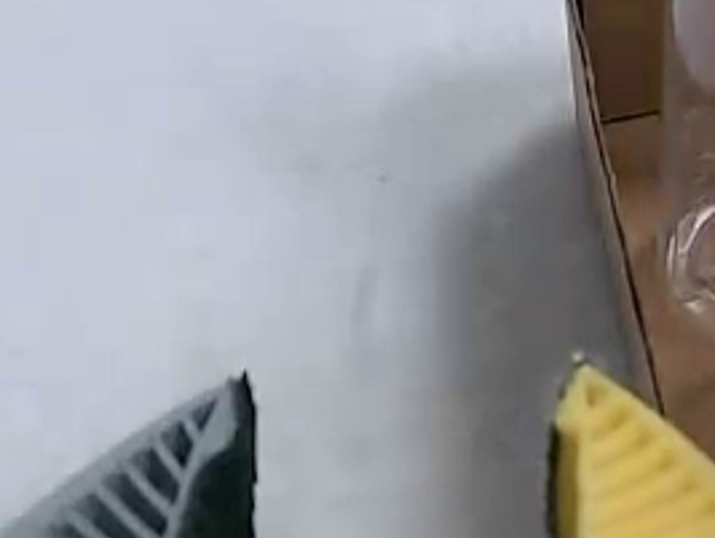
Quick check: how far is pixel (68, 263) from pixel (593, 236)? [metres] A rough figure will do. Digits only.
0.14
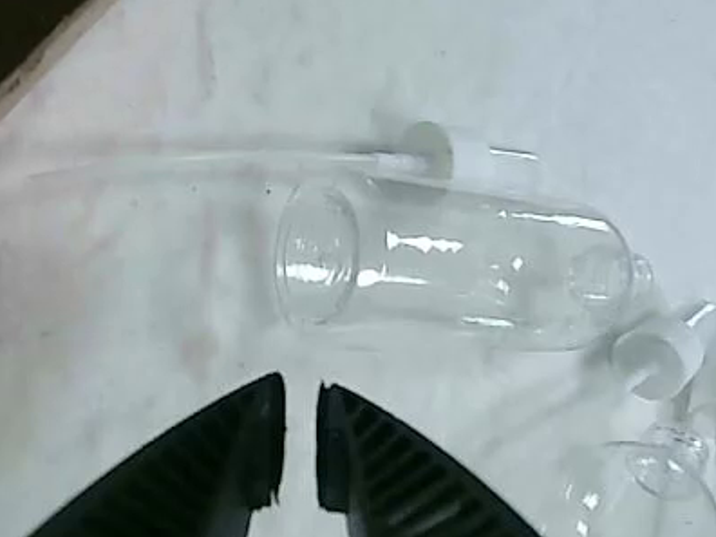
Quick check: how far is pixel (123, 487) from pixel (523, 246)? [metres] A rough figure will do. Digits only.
0.17
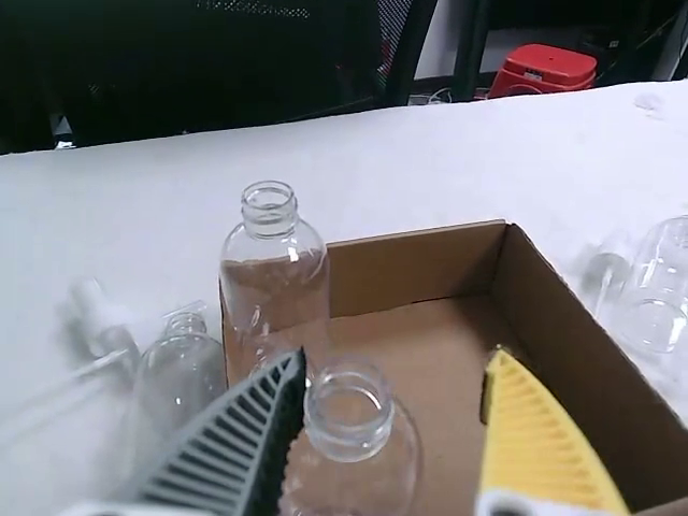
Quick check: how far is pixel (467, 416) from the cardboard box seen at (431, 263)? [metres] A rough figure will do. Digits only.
0.08
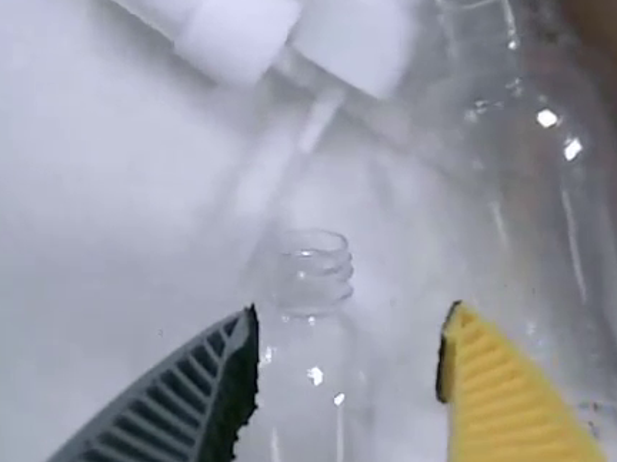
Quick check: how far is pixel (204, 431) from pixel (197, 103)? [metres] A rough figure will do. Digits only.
0.09
